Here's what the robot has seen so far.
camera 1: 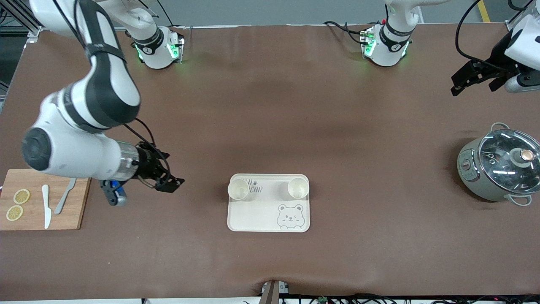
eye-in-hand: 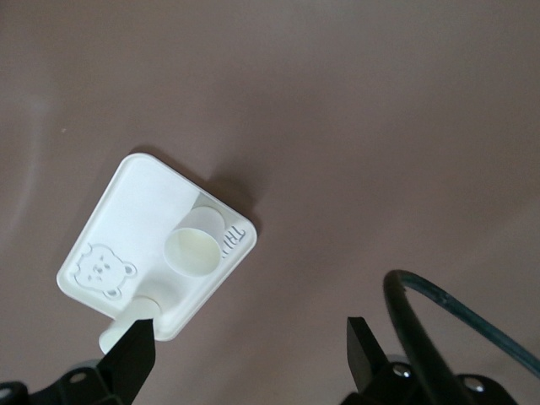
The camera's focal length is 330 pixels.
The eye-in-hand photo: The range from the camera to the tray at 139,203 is 47 cm.
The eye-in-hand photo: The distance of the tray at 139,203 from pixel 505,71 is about 50 cm.
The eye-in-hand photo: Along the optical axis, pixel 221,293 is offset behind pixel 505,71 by 17 cm.
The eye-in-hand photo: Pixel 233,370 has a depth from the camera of 64 cm.
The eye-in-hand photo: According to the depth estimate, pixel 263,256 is 51 cm from the camera.
